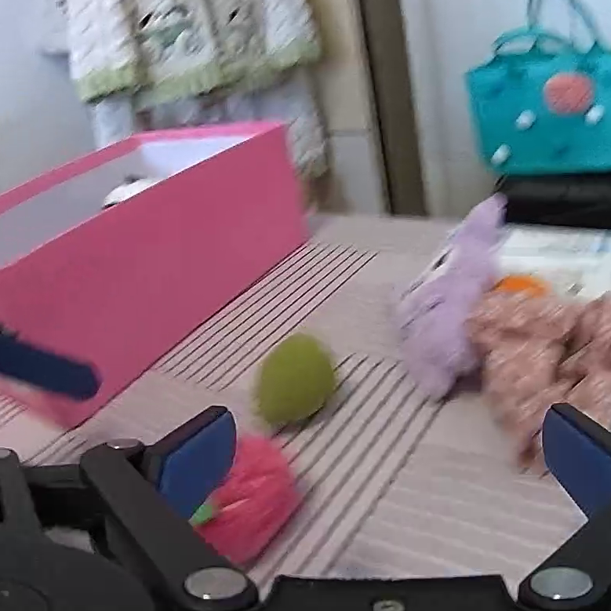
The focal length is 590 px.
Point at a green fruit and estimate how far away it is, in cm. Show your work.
Pixel: (296, 385)
Edges: (259, 414), (328, 351)
Apparent size = sqrt((328 - 259)^2 + (414 - 351)^2) = 93 px
True size ≈ 4.7 cm
Distance from the camera = focal length * true size / apparent size = 590 * 4.7 / 93 = 29.8 cm
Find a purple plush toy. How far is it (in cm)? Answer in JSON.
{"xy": [439, 300], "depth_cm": 30.8}
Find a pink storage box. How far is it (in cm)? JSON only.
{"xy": [112, 286], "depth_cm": 32.7}
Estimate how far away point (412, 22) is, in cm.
111.9
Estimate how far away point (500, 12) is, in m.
1.04
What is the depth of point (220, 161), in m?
0.40
